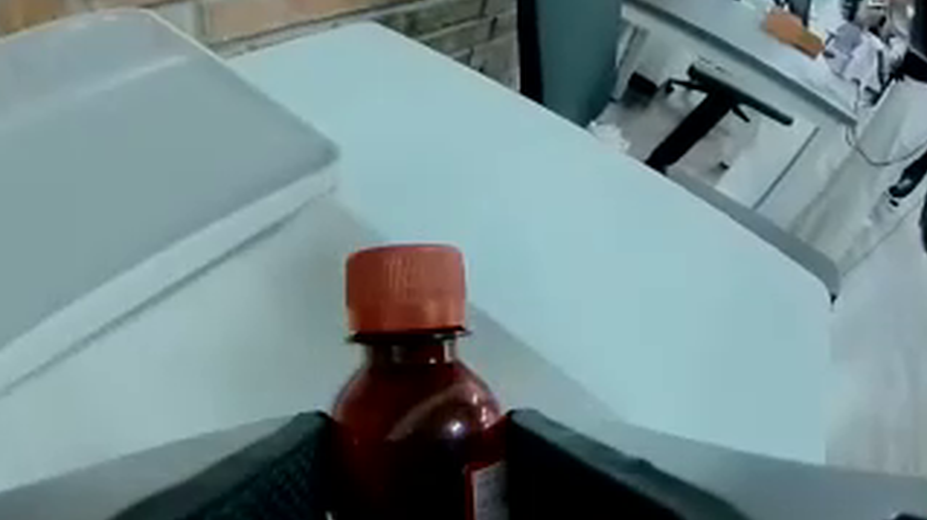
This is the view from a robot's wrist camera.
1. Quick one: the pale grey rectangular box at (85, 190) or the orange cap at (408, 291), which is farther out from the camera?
The pale grey rectangular box, by depth.
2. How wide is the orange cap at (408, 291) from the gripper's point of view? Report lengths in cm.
It measures about 2.0 cm.
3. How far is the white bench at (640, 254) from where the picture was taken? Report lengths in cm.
29.9 cm.
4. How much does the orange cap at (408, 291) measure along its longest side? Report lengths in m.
Maybe 0.029 m.
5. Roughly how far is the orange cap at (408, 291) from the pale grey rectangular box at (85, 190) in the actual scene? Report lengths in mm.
About 151 mm, straight-line.
